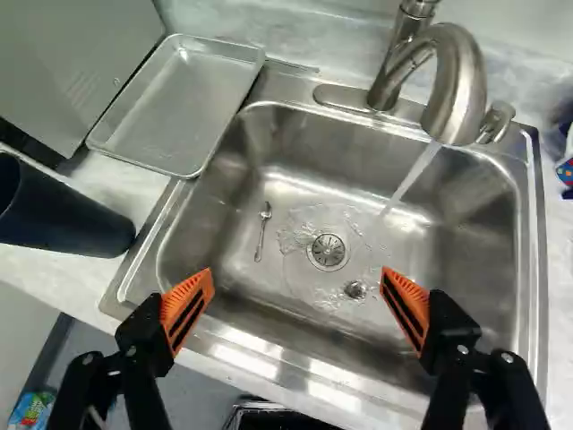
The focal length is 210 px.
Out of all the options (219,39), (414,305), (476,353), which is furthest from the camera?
(219,39)

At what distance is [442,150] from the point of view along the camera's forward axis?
39.9 cm

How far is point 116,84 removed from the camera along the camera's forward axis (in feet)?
1.27

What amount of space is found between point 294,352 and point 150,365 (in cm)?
23.1

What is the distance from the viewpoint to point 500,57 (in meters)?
0.34

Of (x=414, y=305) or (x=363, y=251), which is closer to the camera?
(x=414, y=305)

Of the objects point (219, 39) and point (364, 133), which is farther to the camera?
point (219, 39)

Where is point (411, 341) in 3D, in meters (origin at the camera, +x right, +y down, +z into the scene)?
(0.073, 0.073, 0.134)

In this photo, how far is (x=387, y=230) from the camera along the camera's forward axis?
0.55 m

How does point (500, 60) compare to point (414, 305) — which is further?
point (500, 60)

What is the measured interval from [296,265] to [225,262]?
0.18 metres

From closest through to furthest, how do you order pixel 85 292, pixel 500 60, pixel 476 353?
pixel 476 353
pixel 85 292
pixel 500 60

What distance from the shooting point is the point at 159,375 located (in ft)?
0.38

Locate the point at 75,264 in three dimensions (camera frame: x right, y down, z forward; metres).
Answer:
(-0.351, 0.061, 0.333)

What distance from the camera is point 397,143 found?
1.362 feet

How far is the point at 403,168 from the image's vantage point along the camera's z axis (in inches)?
18.10

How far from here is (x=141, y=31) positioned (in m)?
0.40

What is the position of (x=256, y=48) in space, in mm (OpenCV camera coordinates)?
(-80, -364, 431)

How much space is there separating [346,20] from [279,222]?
42.9cm

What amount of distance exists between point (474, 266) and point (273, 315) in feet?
1.32

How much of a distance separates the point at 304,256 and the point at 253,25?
1.674ft

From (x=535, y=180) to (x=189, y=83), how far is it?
27.07 inches

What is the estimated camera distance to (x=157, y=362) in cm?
11.2
